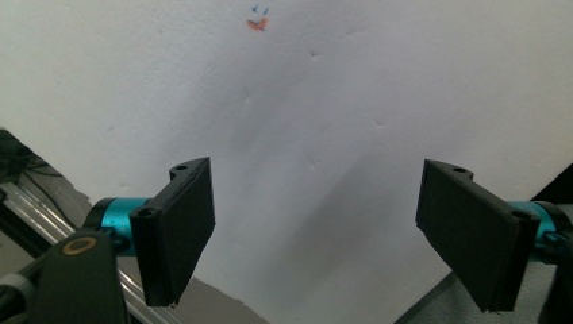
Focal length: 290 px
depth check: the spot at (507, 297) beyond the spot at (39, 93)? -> No
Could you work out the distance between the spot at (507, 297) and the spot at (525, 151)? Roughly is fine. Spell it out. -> Nine centimetres
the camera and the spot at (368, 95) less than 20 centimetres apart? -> Yes
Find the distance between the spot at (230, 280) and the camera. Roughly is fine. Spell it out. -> Seventeen centimetres
